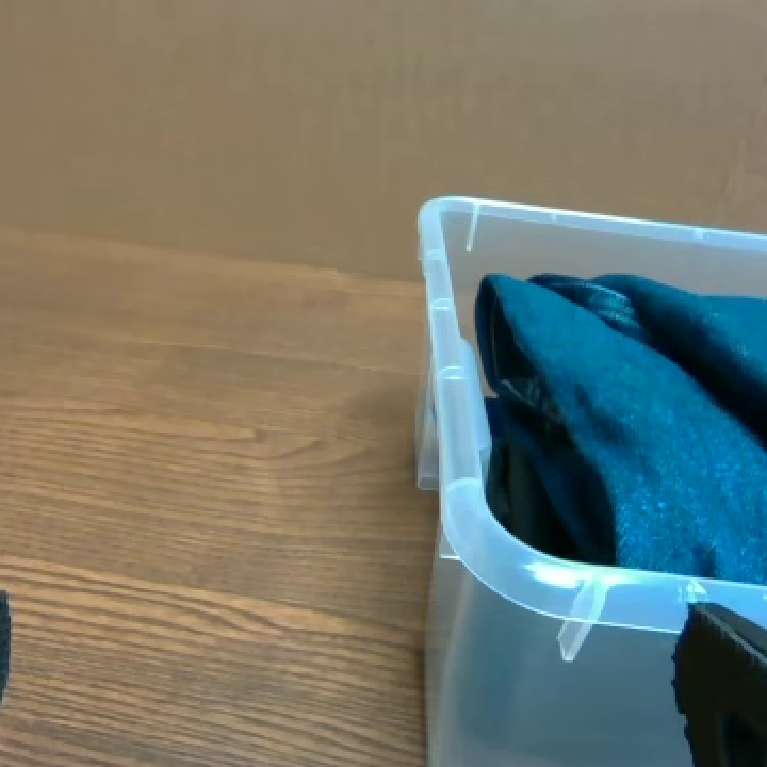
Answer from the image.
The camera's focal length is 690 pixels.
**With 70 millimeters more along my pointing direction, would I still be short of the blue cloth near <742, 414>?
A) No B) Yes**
B

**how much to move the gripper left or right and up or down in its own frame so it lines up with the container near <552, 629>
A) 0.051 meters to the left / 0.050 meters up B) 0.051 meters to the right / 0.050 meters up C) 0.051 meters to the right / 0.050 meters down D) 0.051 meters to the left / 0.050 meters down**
C

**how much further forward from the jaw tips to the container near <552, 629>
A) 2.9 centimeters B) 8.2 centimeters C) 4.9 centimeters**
C

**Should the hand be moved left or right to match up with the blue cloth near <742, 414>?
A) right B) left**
A

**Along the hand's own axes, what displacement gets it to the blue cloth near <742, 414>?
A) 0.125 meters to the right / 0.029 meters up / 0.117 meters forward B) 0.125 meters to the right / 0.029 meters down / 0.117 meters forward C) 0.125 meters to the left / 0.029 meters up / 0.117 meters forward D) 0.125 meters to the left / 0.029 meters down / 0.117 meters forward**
B

